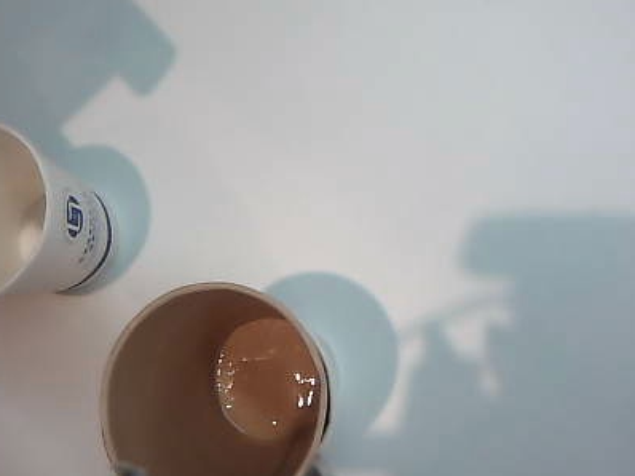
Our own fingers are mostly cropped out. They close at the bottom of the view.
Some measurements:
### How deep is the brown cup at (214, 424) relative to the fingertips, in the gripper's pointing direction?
~144 millimetres

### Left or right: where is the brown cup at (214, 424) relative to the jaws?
left

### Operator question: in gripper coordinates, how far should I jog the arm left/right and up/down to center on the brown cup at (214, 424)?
left: 27 millimetres / down: 159 millimetres

